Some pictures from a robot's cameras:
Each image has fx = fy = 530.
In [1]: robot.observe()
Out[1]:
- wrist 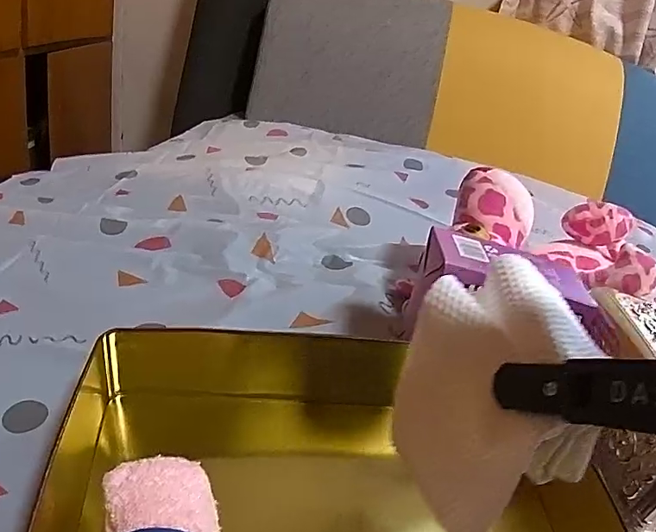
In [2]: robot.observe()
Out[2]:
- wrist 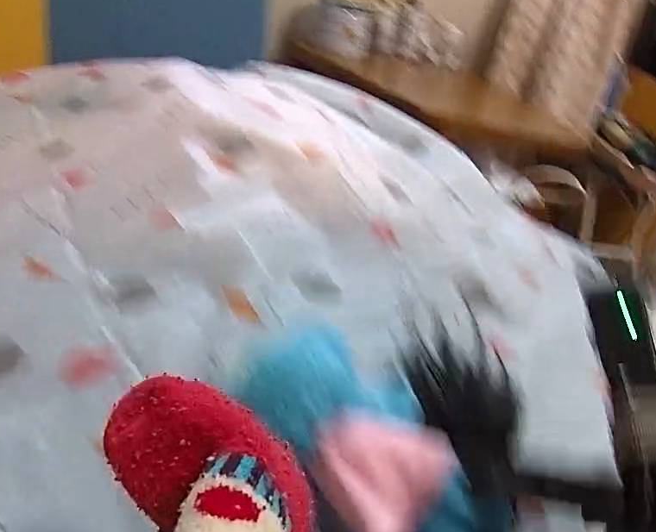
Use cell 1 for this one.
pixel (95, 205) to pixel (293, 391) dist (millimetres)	371
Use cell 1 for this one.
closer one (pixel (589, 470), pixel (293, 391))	pixel (589, 470)
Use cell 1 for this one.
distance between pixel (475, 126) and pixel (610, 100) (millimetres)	305
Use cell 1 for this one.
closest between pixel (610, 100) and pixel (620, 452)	pixel (620, 452)
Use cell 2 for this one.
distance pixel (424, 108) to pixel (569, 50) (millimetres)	811
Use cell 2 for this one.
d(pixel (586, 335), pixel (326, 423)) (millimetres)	333
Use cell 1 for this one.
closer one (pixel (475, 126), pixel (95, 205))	pixel (95, 205)
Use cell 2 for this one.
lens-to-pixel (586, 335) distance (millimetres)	453
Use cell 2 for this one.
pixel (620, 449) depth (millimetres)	161
